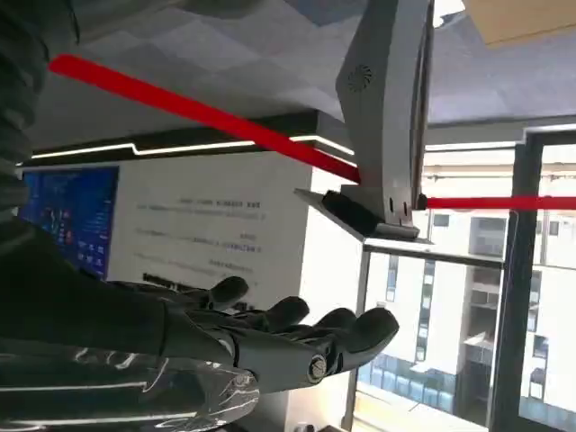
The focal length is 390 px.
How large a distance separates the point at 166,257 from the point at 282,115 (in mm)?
1949

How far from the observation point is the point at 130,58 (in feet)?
8.438

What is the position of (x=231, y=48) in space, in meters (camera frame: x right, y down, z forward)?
(-0.325, -0.969, 2.251)

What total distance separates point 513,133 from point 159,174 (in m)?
3.417

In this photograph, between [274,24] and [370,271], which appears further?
[370,271]

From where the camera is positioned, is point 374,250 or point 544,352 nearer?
point 544,352

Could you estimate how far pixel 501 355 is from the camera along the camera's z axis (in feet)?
9.745

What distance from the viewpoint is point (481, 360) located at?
3207mm

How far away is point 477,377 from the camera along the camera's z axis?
3215mm

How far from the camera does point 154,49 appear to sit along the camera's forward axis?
7.895 feet

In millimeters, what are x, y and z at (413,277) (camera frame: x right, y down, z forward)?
(1172, 577, 3619)

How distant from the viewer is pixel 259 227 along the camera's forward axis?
3.376 m

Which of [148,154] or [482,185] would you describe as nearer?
[482,185]

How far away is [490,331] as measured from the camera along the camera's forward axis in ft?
10.439

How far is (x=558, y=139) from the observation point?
2.839 metres

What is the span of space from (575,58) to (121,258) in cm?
454.6

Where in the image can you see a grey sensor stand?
(385, 118)

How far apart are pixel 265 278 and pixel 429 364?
1693 millimetres
